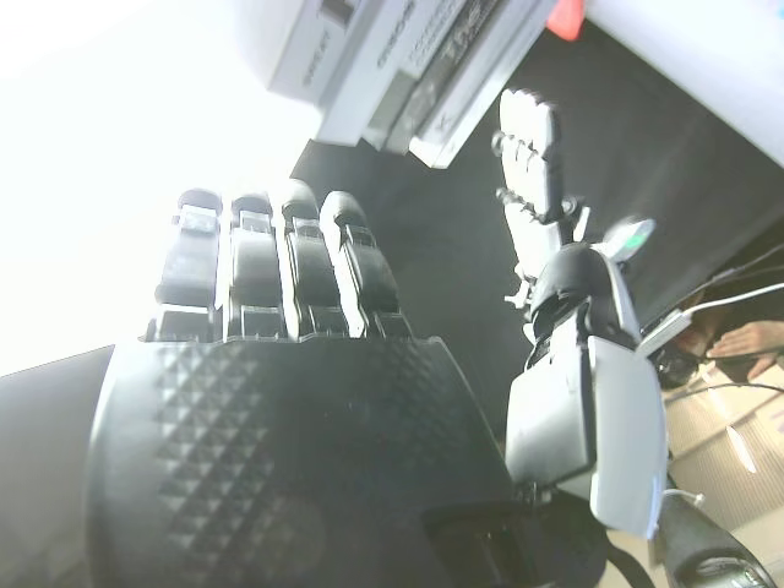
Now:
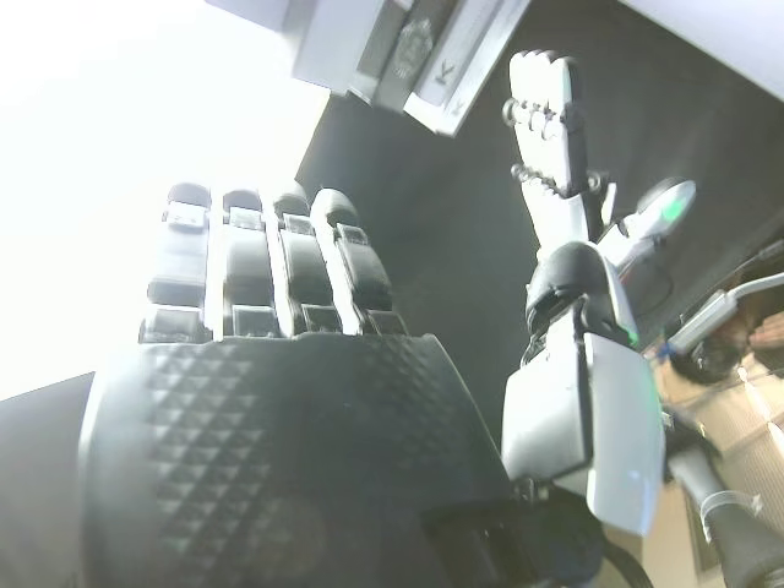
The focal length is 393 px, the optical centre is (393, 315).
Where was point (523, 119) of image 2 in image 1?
[510, 150]
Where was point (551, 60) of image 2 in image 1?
[537, 103]
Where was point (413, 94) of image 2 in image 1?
[415, 138]
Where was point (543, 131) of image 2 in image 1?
[526, 164]
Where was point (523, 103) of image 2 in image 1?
[511, 137]
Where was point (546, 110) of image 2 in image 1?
[531, 148]
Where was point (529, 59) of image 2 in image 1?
[518, 98]
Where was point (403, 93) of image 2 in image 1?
[407, 139]
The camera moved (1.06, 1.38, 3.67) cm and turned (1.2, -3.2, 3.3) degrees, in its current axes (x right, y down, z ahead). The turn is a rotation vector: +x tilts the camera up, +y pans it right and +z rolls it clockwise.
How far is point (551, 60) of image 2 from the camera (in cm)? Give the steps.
In image 1: (537, 103)
Lens distortion: too large to triangulate
Depth ≈ 28.4 cm
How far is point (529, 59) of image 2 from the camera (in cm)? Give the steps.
In image 1: (518, 98)
Lens distortion: too large to triangulate
Depth ≈ 30.0 cm
